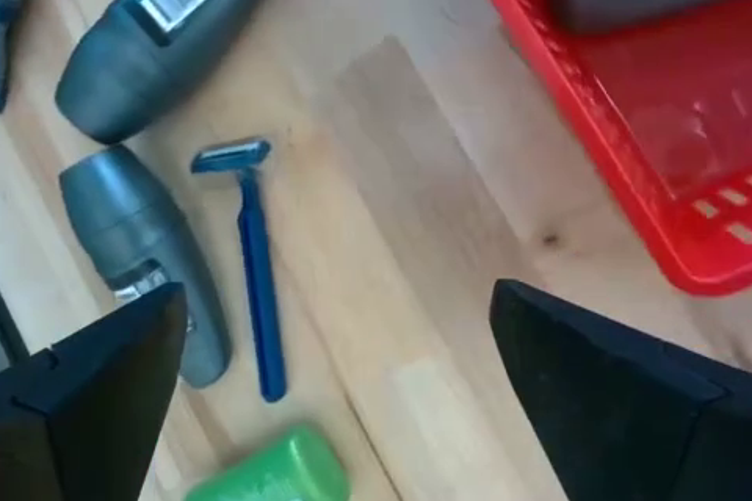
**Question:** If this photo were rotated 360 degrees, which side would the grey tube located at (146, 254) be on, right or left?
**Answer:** Left.

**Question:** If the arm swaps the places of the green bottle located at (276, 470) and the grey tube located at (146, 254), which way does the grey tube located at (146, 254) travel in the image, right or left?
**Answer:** Right.

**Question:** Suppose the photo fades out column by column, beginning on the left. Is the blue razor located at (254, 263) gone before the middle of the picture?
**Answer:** Yes.

